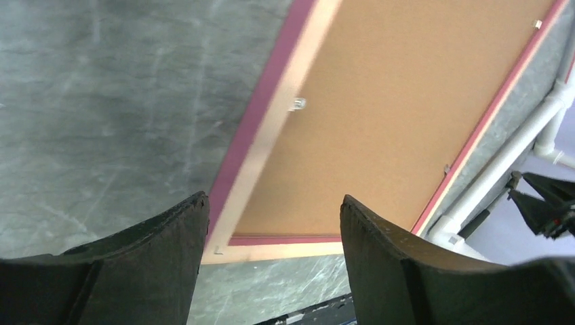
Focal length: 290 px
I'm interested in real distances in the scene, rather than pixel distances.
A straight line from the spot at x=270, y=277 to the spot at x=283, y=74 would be 7.8 inches long.
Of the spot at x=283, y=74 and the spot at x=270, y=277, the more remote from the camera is the spot at x=270, y=277.
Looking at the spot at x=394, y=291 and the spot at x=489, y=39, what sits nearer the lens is the spot at x=394, y=291.
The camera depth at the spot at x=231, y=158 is 7.1 inches.
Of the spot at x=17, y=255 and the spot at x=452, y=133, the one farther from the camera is the spot at x=452, y=133.
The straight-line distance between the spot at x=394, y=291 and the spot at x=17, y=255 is 6.8 inches.
